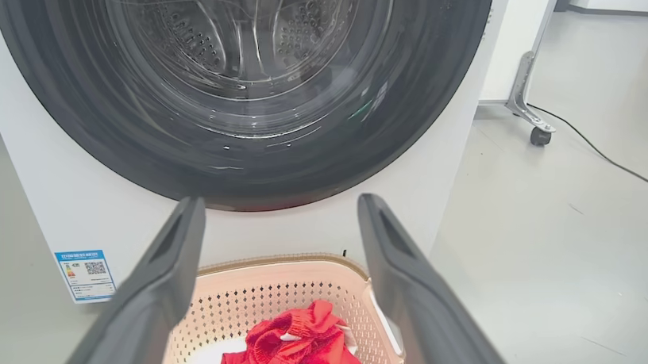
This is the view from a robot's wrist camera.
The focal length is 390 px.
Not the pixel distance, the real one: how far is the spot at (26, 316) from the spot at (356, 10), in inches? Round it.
Approximately 25 inches
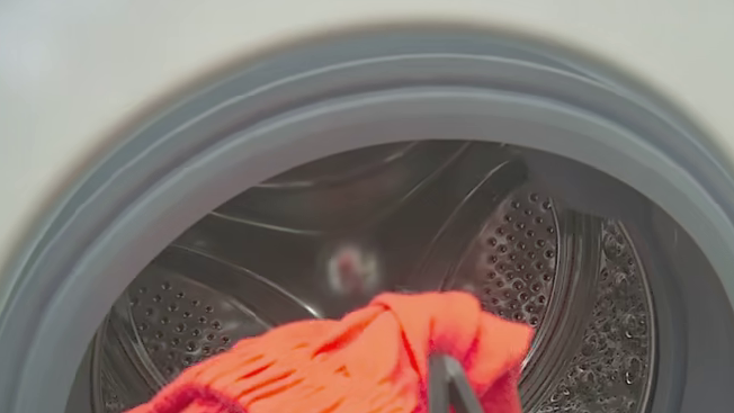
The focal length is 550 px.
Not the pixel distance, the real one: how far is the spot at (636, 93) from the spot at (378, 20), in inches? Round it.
Approximately 3 inches
